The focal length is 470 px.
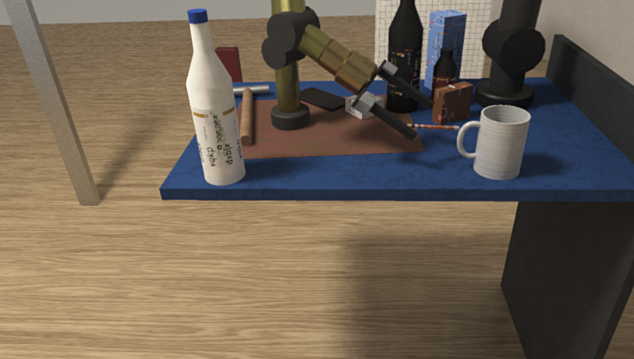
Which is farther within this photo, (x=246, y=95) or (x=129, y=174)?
(x=129, y=174)

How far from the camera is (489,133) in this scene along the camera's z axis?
80.6 cm

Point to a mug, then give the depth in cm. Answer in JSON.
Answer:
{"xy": [497, 141], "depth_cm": 80.1}

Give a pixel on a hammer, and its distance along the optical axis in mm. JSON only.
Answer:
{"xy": [248, 108], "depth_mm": 1100}

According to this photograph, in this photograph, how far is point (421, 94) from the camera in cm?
88.5

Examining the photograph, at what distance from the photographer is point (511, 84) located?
1071 mm

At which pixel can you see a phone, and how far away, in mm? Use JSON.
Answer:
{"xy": [322, 99], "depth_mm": 1170}

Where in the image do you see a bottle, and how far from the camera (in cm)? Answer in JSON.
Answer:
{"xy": [213, 108], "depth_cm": 78.6}

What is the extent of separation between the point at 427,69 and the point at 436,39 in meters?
0.088

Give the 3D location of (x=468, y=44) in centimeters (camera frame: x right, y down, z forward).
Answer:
(71.7, -63.8, 221.9)

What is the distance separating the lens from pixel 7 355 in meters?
1.521

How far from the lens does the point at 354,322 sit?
1.564 metres

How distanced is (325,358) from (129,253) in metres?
0.959

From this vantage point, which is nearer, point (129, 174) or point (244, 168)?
point (244, 168)

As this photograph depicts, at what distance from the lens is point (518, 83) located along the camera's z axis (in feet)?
3.523

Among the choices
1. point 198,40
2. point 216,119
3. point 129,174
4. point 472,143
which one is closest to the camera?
point 198,40

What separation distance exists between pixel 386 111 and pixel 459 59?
1.456 feet

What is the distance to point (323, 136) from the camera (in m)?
1.015

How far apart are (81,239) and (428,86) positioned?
160.4 cm

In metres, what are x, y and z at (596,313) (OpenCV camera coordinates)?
(0.595, 0.285, 0.997)

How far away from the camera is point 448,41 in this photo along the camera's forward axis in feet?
3.702
